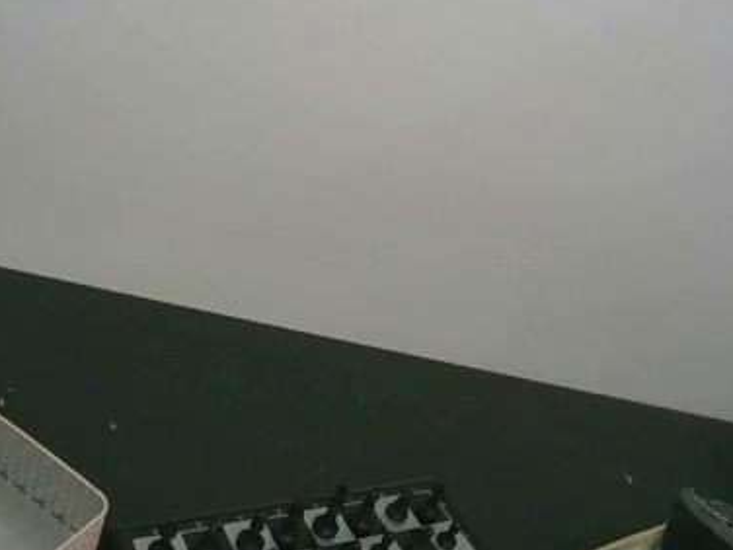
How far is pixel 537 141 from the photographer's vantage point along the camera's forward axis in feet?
2.569

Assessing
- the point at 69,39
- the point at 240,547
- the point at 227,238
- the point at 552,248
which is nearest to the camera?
the point at 240,547

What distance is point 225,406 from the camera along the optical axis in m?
0.659

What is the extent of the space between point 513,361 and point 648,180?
25.5 cm

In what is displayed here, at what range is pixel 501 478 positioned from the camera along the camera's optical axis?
714mm

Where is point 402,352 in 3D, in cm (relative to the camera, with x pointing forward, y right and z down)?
(88.1, 4.0, 8.8)

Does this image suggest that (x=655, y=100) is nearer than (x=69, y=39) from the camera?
No

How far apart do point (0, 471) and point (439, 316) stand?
0.505 meters

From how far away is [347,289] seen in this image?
0.829 m

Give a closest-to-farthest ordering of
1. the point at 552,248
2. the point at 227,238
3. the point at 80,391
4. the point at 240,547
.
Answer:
the point at 240,547
the point at 80,391
the point at 227,238
the point at 552,248

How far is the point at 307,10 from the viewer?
67.3 cm

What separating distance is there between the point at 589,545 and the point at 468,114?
0.409m

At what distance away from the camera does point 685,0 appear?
738 mm

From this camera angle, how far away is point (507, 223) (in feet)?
2.706

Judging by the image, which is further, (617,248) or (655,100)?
(617,248)

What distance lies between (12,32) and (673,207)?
688mm

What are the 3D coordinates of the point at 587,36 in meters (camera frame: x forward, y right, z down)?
(0.737, 0.208, -0.226)

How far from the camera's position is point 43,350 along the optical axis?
632 millimetres

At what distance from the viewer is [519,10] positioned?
71.2 cm

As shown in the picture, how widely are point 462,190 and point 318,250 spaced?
161 millimetres

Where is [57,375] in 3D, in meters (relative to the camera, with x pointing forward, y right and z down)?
(0.612, -0.255, 0.083)

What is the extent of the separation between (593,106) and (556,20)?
0.325ft
